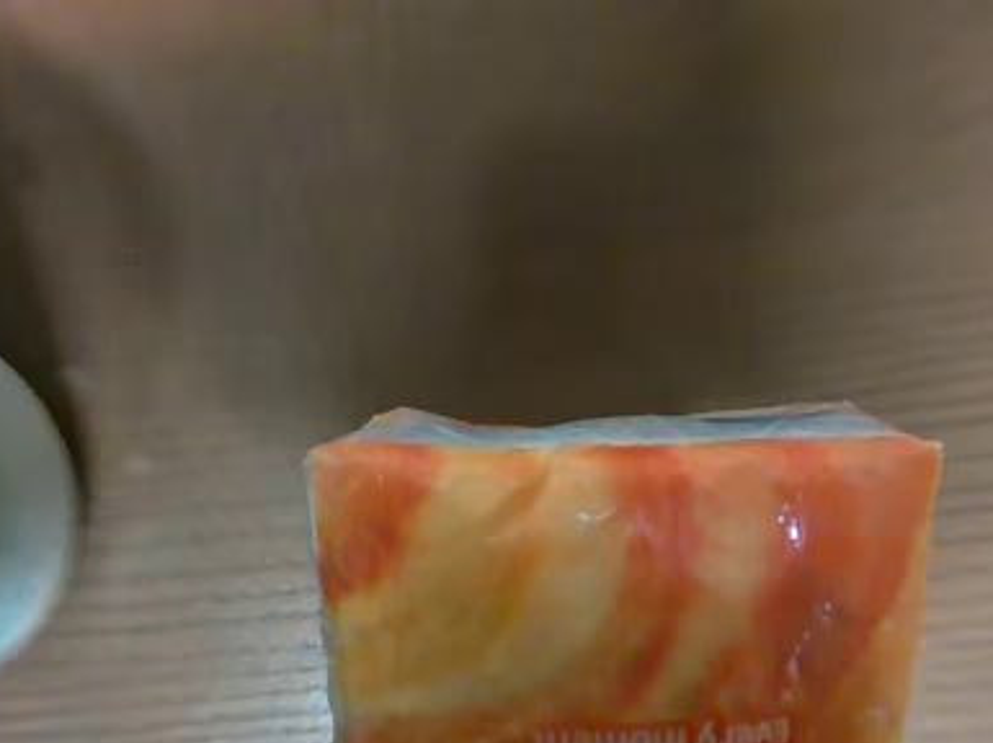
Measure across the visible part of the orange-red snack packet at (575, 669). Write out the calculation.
True span ≈ 4.6 cm
Opposite edges: (331, 672), (911, 665)
Span in pixels = √((911 − 331)² + (672 − 665)²) = 580 px
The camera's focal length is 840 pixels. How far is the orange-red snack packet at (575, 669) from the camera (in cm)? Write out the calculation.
Depth = focal length × true span / span in pixels = 840 × 4.6 / 580 = 6.7 cm
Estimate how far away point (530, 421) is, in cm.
14.8
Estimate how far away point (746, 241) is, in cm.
14.6
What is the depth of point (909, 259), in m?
0.15
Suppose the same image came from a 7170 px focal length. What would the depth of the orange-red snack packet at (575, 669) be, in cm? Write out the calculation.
Depth = focal length × true span / span in pixels = 7170 × 4.6 / 580 = 56.9 cm
